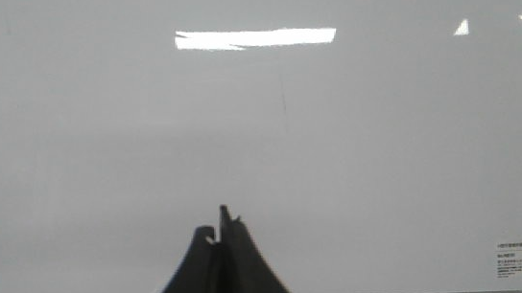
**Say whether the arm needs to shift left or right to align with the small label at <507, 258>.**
right

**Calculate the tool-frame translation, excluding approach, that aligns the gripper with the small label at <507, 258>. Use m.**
right by 0.218 m and down by 0.146 m

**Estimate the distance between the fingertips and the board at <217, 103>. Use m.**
around 0.236 m

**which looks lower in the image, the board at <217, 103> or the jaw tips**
the jaw tips

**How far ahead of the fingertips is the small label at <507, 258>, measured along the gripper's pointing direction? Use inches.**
around 8.2 in

